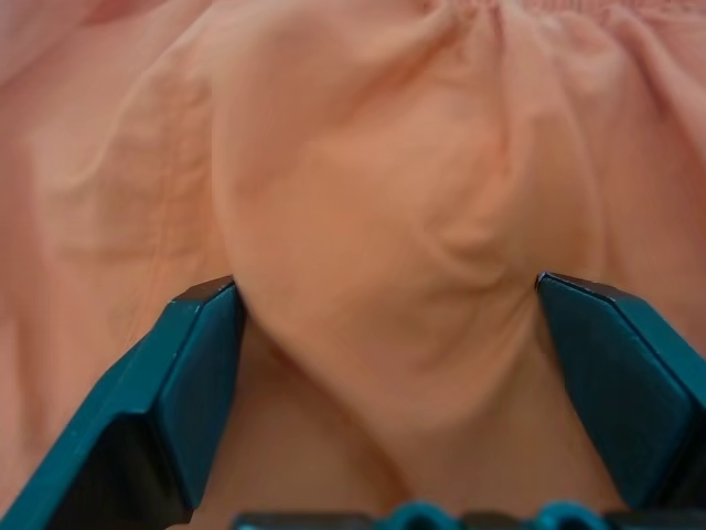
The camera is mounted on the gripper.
Locate the shorts and estimate the distance from the camera (meters).
=> (x=364, y=221), 0.09 meters
